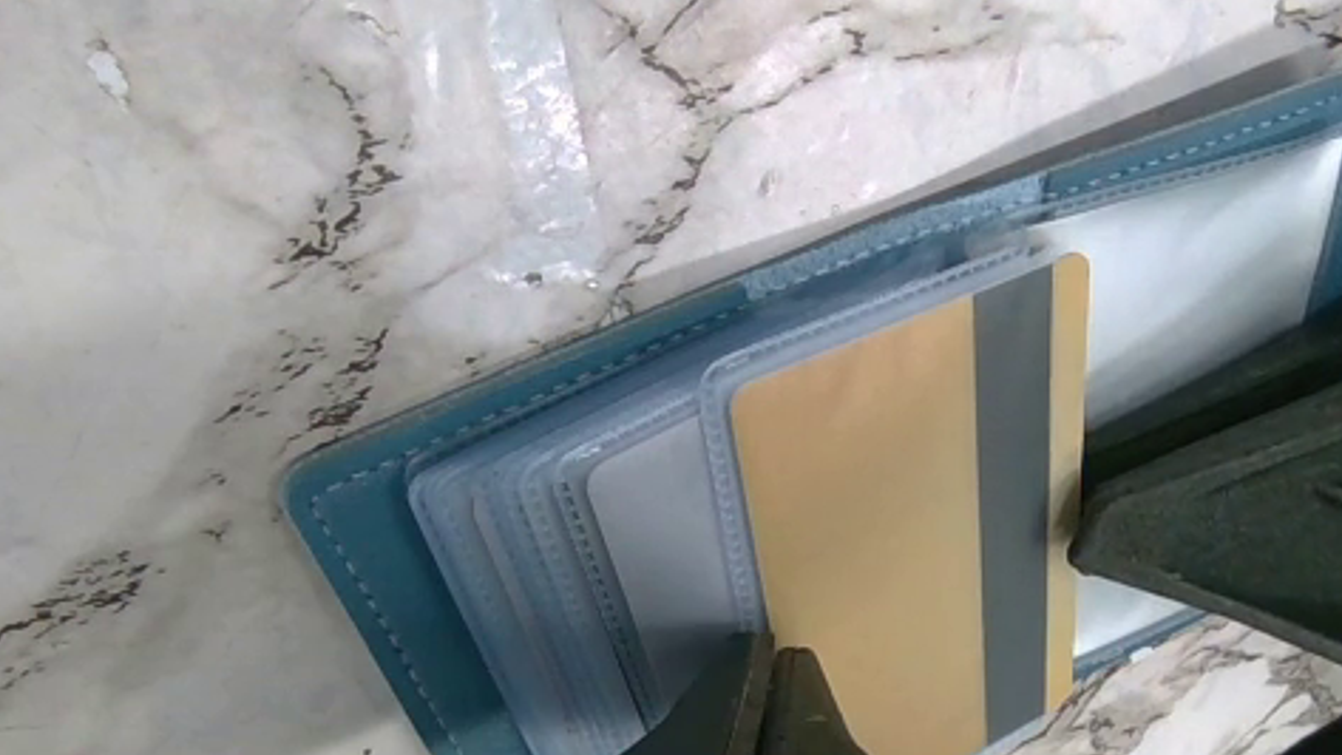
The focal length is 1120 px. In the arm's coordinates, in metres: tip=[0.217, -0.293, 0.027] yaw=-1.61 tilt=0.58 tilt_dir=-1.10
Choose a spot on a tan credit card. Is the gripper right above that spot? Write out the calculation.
Tan credit card: pixel (909, 455)
Where the gripper would land: (703, 602)
Offset right in the image ≈ 0.025 m
Offset up in the image ≈ 0.026 m
Image right, in the arm's axes = (cos(yaw), sin(yaw)) = (cos(-1.61), sin(-1.61)) = (-0.039, -0.999)
Image up, in the arm's axes = (-sin(yaw), cos(yaw)) = (0.999, -0.039)
Move = offset right · image right + offset up · image up = 0.025 · (-0.039, -0.999) + 0.026 · (0.999, -0.039) = (0.025, -0.026) m
Target = tip + move = (0.217, -0.293) + (0.025, -0.026) = (0.242, -0.319) m
Length of the move = √(0.025² + (-0.026)²) = 0.036 m
Lined up (within 0.02 m)? 0.036 ≥ 0.02, so no
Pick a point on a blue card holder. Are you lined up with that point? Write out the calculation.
Blue card holder: pixel (350, 489)
Where the gripper would land: (703, 602)
Offset right in the image ≈ -0.042 m
Offset up in the image ≈ 0.035 m
Image right, in the arm's axes = (cos(yaw), sin(yaw)) = (cos(-1.61), sin(-1.61)) = (-0.039, -0.999)
Image up, in the arm's axes = (-sin(yaw), cos(yaw)) = (0.999, -0.039)
Move = offset right · image right + offset up · image up = -0.042 · (-0.039, -0.999) + 0.035 · (0.999, -0.039) = (0.037, 0.041) m
Target = tip + move = (0.217, -0.293) + (0.037, 0.041) = (0.254, -0.252) m
Length of the move = √(0.037² + 0.041²) = 0.055 m
Lined up (within 0.02 m)? 0.055 ≥ 0.02, so no
